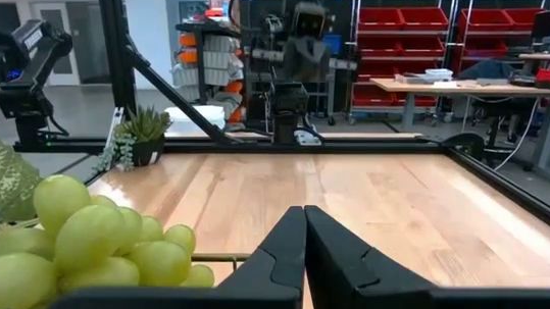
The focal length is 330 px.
Input: What's the depth of the spot at pixel (x=206, y=59) in this frame? In meters, please. Round it. Leave out the unit.
Output: 2.7
Input: Assess if the spot at pixel (x=201, y=242) is at a larger distance from the camera than the spot at pixel (x=500, y=7). Yes or no?
Output: no
Input: Straight-line distance, the spot at pixel (x=500, y=7) to the spot at pixel (x=198, y=118)? In meters, please. Round it. Leave out the unit.
Output: 5.1
Input: i need the depth for the spot at pixel (x=367, y=33)
In meters, please. Round it. Leave out the unit.
Output: 4.3
Input: Range to the spot at pixel (x=378, y=64)? In meters, please. Round it. Leave out the unit.
Output: 4.4
